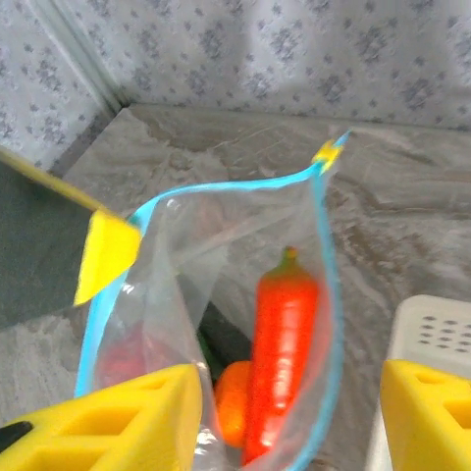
What's the spacing between the jaw tips and the red pepper at pixel (284, 343)? Answer in cm. Roughly is fine. Approx. 15 centimeters.
